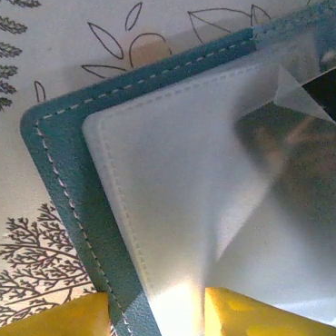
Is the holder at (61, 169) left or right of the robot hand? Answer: Aligning the TCP with the holder at (61, 169) requires a shift to the left.
